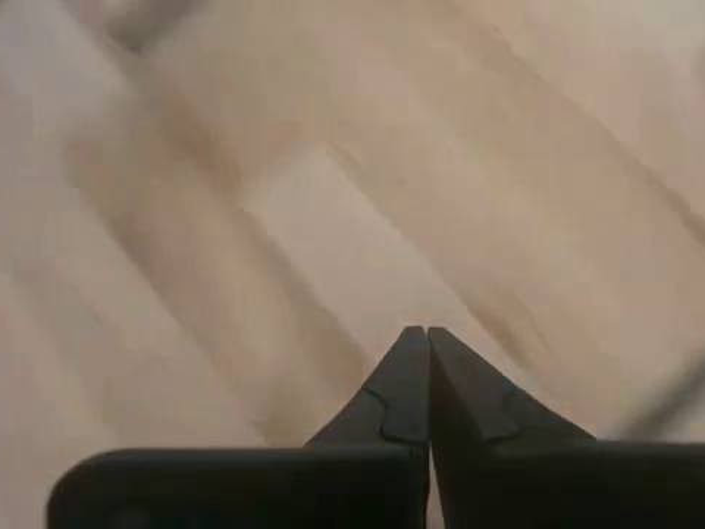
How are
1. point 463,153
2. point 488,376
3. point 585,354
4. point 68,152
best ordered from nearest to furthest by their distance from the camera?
point 488,376 < point 585,354 < point 463,153 < point 68,152

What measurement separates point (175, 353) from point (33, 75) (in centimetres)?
14.9

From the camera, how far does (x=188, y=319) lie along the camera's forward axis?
19.8 centimetres

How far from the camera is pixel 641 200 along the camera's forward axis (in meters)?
0.183

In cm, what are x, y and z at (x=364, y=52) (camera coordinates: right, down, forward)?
(0.6, -9.4, 21.0)

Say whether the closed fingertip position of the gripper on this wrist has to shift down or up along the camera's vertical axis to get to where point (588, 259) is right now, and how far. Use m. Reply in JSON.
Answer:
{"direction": "up", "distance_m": 0.021}

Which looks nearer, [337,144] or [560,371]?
[560,371]

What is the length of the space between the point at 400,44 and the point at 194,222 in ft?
0.387

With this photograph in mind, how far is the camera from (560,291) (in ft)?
0.594

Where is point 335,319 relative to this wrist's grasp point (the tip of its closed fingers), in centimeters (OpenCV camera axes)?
(-2.4, 0.3, 8.2)

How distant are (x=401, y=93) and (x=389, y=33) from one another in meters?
0.030

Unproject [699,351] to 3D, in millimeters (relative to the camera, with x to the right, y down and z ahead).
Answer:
(131, 33, 171)

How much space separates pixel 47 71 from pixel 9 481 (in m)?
0.178

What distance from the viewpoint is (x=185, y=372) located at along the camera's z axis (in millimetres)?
194

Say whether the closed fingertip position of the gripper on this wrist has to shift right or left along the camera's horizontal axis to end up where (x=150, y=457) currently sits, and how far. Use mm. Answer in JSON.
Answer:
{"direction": "left", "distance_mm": 32}

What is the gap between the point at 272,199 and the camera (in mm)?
203

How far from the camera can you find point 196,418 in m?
0.190

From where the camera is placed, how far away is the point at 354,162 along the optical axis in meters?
0.201

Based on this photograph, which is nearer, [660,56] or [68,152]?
[660,56]

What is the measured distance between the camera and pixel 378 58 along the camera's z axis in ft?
0.685

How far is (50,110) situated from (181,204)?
80 millimetres

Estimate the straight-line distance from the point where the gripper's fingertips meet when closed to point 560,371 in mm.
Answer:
94

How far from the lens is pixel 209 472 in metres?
0.035

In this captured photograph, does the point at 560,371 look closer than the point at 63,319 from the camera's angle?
Yes

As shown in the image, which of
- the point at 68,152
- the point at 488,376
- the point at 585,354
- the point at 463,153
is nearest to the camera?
the point at 488,376

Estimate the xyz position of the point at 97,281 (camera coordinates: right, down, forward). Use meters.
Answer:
(-0.107, 0.007, 0.206)
